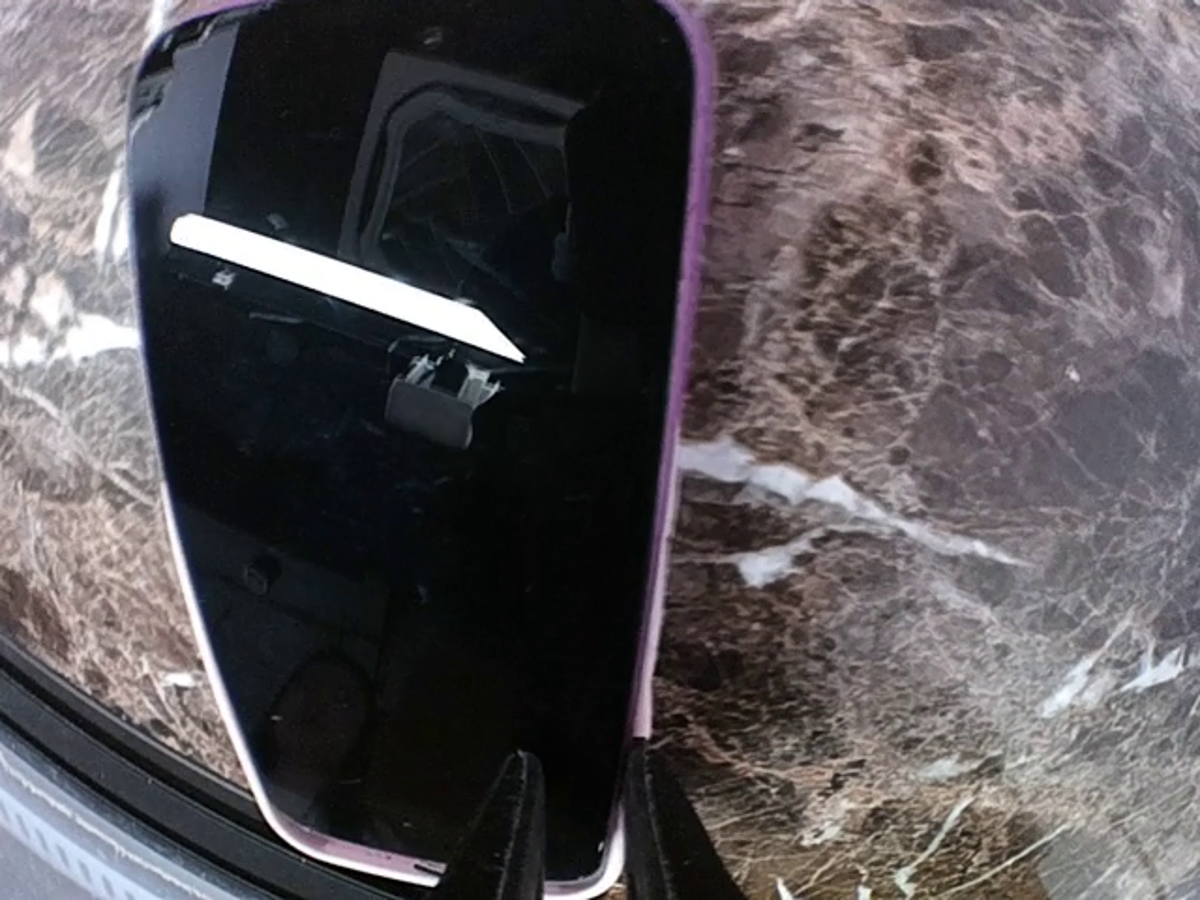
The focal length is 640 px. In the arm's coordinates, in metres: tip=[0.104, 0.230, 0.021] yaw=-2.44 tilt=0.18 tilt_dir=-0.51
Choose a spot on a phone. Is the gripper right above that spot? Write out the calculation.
Phone: pixel (419, 216)
Where the gripper would land: (590, 722)
Error right in the picture ≈ -0.018 m
Error up in the picture ≈ 0.083 m
Picture right, in the arm's axes = (cos(yaw), sin(yaw)) = (cos(-2.44), sin(-2.44)) = (-0.764, -0.645)
Picture up, in the arm's axes = (-sin(yaw), cos(yaw)) = (0.645, -0.764)
Move = error right × picture right + error up × picture up = -0.018 × (-0.764, -0.645) + 0.083 × (0.645, -0.764) = (0.067, -0.052) m
Target = tip + move = (0.104, 0.230) + (0.067, -0.052) = (0.171, 0.178) m
Length of the move = √(0.067² + (-0.052)²) = 0.085 m
Lined up (within 0.02 m)? 0.085 ≥ 0.02, so no
